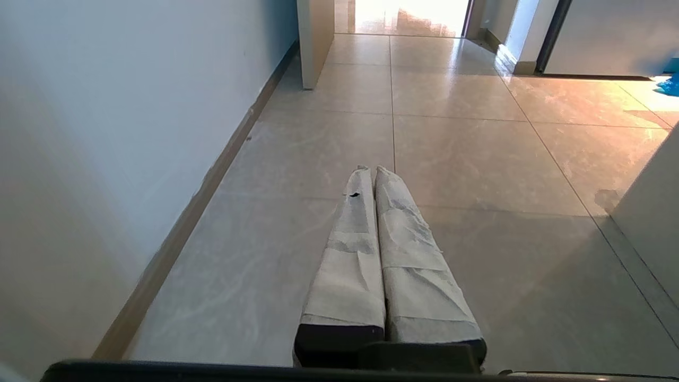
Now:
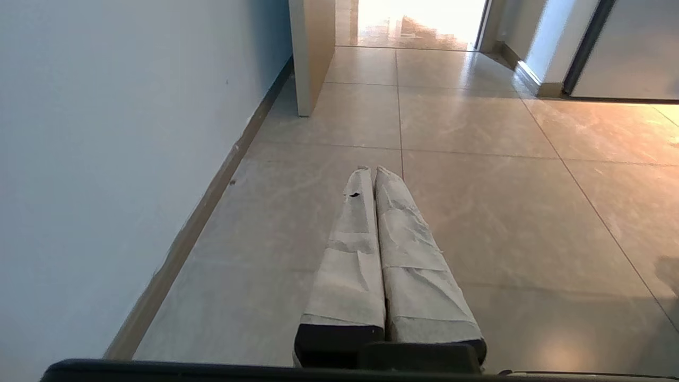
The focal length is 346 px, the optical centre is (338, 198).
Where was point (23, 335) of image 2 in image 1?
[120, 204]
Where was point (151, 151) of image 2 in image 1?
[193, 95]
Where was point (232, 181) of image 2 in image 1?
[248, 138]
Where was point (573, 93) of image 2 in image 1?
[545, 71]
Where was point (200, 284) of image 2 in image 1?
[228, 207]
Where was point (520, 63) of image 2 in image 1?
[500, 47]
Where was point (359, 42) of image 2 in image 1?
[357, 30]
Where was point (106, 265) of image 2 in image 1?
[164, 174]
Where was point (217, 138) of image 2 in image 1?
[237, 99]
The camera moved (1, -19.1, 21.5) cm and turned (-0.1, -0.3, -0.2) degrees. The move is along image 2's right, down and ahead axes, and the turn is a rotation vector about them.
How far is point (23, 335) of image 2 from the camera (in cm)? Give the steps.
Same point in image 1: (120, 204)
Lens distortion: small
Corrected for the turn = (120, 204) rotated by (0.1, 0.3, 0.2) degrees = (123, 203)
Parallax in y = 203 - 335 = -132 px
Pixels from centre = 203 - 198 = 5 px
Depth = (focal length × move down - pixels from centre × move ahead) / parallax = (346 × (-19.1) - 5 × 21.5) / (-132) = (-6608.6 - 107.5) / (-132) = -6716.1 / (-132) = 50.9 cm
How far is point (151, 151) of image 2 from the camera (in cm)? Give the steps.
Same point in image 1: (193, 95)
Lens distortion: small
Corrected for the turn = (193, 95) rotated by (0.1, 0.3, 0.2) degrees = (195, 94)
Parallax in y = 94 - 151 = -57 px
Pixels from centre = 94 - 198 = -104 px
Depth = (focal length × move down - pixels from centre × move ahead) / parallax = (346 × (-19.1) - (-104) × 21.5) / (-57) = (-6608.6 - (-2236)) / (-57) = -4372.6 / (-57) = 76.7 cm
